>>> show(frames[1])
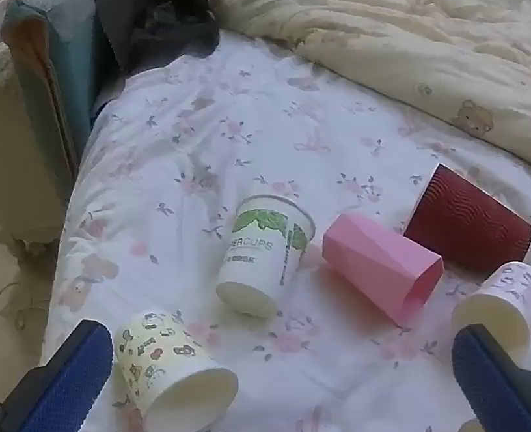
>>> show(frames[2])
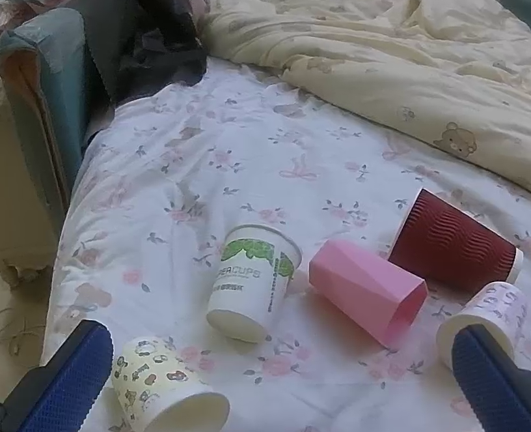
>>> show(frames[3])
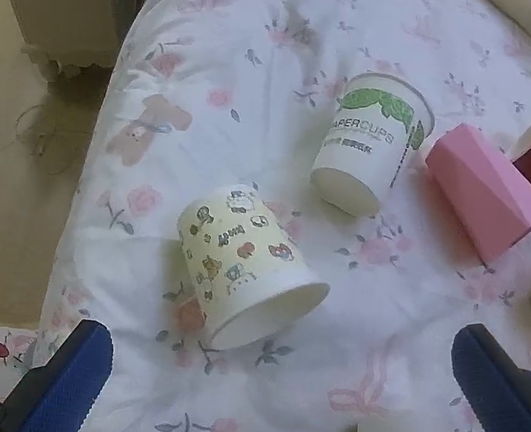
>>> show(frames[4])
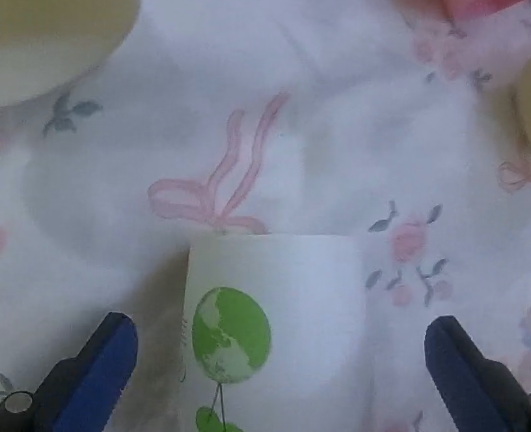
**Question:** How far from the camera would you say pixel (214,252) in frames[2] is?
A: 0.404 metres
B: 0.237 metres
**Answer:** A

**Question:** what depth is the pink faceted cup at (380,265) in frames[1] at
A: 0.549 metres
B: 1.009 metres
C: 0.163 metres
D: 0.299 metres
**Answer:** D

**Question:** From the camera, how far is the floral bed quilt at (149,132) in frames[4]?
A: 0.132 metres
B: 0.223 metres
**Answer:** A

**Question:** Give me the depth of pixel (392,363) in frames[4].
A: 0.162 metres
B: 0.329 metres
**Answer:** A

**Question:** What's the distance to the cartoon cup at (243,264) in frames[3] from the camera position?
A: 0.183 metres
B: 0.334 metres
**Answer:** A

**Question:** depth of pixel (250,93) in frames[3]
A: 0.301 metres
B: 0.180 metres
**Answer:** A

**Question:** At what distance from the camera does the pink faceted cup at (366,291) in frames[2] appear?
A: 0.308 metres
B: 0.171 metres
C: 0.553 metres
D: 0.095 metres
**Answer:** A

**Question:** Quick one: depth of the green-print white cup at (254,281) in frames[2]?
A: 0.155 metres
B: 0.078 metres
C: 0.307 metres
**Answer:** C

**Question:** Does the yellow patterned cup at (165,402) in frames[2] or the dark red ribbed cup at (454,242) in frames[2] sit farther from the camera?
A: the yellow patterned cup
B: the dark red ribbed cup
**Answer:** B

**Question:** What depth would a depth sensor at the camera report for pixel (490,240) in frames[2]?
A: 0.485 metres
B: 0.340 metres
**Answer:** B

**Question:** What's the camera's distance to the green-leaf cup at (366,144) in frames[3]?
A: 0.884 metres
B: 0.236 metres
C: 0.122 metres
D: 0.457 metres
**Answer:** B

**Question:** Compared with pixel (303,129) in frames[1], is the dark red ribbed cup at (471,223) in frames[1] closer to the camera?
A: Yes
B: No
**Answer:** A

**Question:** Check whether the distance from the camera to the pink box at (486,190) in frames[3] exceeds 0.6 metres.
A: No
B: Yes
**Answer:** A

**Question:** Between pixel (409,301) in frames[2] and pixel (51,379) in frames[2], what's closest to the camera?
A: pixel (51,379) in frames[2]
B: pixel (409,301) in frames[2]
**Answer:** A

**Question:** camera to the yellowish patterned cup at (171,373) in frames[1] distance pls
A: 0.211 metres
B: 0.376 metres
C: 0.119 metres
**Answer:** A

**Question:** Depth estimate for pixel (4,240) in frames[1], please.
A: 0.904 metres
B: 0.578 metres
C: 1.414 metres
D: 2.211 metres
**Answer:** A

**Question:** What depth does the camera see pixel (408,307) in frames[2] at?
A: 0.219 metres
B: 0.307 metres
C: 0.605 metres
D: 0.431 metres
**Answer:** B

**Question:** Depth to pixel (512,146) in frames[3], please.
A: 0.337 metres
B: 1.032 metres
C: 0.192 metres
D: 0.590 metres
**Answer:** A

